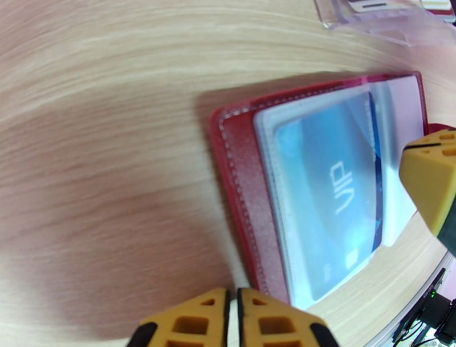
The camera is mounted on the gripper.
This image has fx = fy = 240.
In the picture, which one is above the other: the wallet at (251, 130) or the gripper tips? the wallet at (251, 130)
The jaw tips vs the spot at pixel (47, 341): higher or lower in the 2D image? higher
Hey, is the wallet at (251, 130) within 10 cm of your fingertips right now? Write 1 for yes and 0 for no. 1
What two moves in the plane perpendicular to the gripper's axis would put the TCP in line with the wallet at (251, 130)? 0.4 cm right; 6.4 cm up
